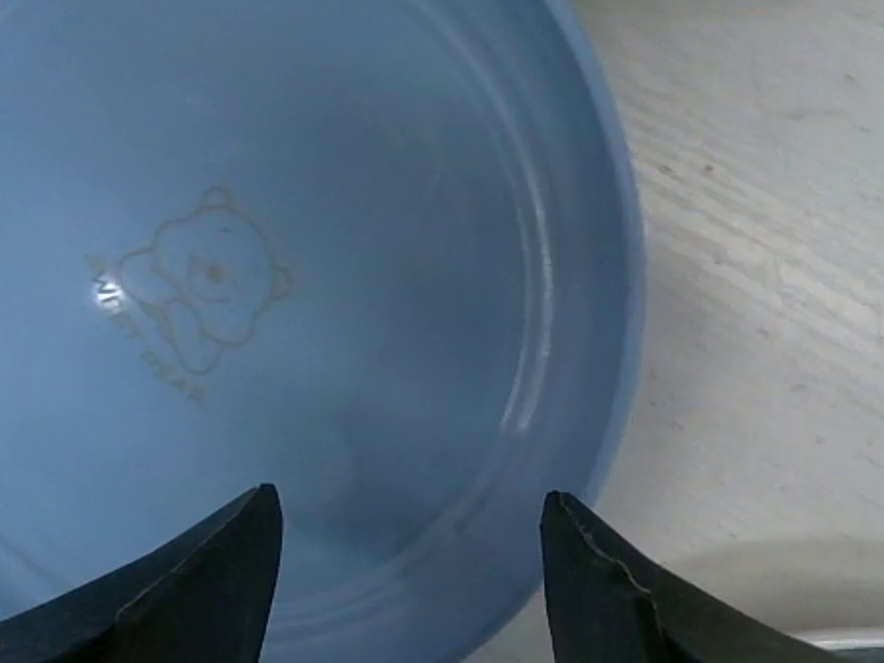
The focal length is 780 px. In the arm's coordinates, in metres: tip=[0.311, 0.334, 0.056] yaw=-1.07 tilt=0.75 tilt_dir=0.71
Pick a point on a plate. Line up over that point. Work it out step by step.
Plate: at (187, 219)
Where the gripper would land: (442, 472)
Offset right in the image ≈ -0.062 m
Offset up in the image ≈ 0.058 m
Image right, in the arm's axes = (cos(yaw), sin(yaw)) = (cos(-1.07), sin(-1.07)) = (0.480, -0.877)
Image up, in the arm's axes = (-sin(yaw), cos(yaw)) = (0.877, 0.480)
Move = offset right × image right + offset up × image up = -0.062 × (0.480, -0.877) + 0.058 × (0.877, 0.480) = (0.021, 0.082) m
New position = tip + move = (0.311, 0.334) + (0.021, 0.082) = (0.332, 0.416) m
Length of the move = √(0.021² + 0.082²) = 0.085 m
Lined up before the move (within 0.02 m)? 0.085 ≥ 0.02, so no
